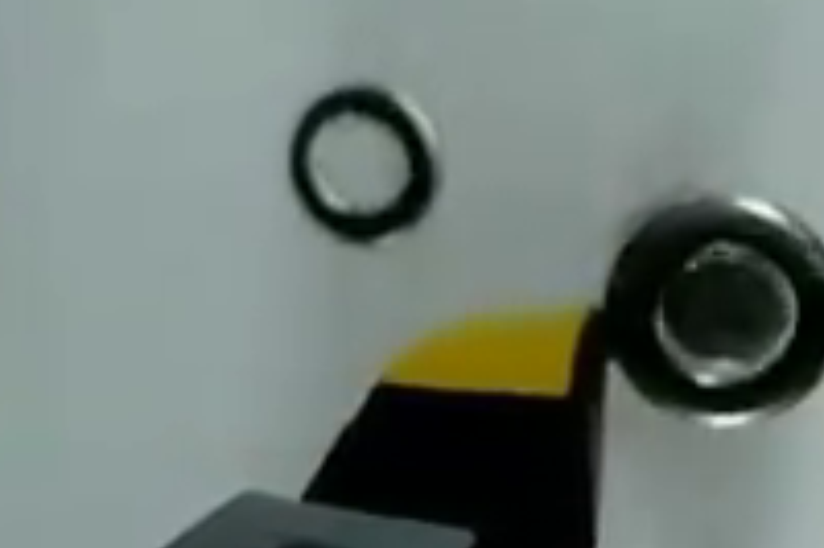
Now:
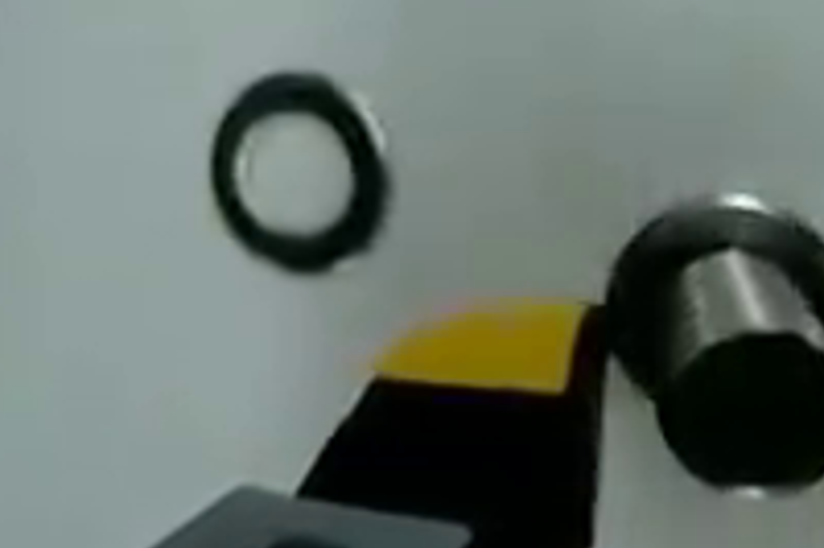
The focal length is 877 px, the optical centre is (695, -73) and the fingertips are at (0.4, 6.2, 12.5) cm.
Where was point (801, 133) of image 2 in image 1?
[789, 146]
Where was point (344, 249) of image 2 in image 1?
[393, 224]
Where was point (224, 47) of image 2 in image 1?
[267, 65]
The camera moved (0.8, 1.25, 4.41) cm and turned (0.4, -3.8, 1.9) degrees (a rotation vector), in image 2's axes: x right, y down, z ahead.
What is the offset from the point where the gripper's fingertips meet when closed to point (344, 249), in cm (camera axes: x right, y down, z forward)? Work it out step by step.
Same point in image 1: (393, 224)
Lens distortion: noticeable, but triangulation still works here
Corrected for the turn = (393, 224) rotated by (-0.4, 3.8, -1.9) degrees = (466, 234)
Disparity in x = 466 - 344 = 122 px
Pixels from centre = 466 - 695 = -229 px
Depth = (focal length * move right - pixels from centre * move ahead) / disparity = (877 * 0.8 - (-229) * 4.41) / 122 = (701.6 - (-1009.89)) / 122 = 1711.49 / 122 = 14.0 cm
Right of the camera ~ -6.3 cm
Down from the camera ~ 5.7 cm
From the fingertips = (right, down, depth) - fingertips = (-6.3, 5.7, 14.0) - (0.4, 6.2, 12.5) = (-6.7, -0.5, 1.5) cm
Would closing now pinch that exact spot? no
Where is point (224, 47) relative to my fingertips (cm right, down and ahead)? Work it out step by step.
Same point in image 1: (267, 65)
Lens distortion: too large to triangulate
Depth by eye ~ 14.0 cm
Right of the camera ~ -8.5 cm
Down from the camera ~ 2.2 cm
From the fingertips = (right, down, depth) - fingertips = (-8.5, 2.2, 14.0) - (0.4, 6.2, 12.5) = (-8.9, -4.0, 1.5) cm
Would closing now pinch that exact spot? no
